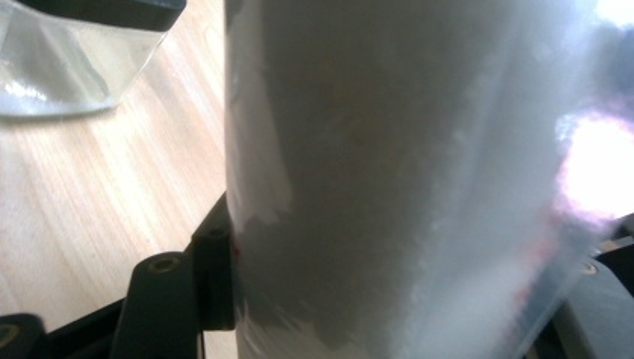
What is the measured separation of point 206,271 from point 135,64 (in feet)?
0.66

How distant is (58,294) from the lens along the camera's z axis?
13.6 cm

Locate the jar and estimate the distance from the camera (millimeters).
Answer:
[65, 58], 184 millimeters

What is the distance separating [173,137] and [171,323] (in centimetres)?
18.3

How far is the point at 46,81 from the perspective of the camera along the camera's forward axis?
17.0 centimetres

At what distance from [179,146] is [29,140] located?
0.08 m

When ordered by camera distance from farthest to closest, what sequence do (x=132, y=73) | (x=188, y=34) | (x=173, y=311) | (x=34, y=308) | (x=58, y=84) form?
1. (x=188, y=34)
2. (x=132, y=73)
3. (x=58, y=84)
4. (x=34, y=308)
5. (x=173, y=311)

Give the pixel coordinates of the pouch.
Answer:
(389, 179)

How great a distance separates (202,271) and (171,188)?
14.0 centimetres

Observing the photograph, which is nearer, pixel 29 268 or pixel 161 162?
pixel 29 268

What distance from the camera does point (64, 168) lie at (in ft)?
0.52

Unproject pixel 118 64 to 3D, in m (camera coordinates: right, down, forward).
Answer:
(-0.127, -0.074, 0.209)

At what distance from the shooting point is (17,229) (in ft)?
0.44

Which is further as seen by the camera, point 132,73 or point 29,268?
point 132,73

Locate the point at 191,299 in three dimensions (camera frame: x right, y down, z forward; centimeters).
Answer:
(-2.3, 2.2, 6.1)

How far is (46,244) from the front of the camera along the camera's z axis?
14.0 cm

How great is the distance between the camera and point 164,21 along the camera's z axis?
0.15 m

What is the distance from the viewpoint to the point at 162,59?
0.24 meters

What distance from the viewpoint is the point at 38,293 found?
13.1 cm
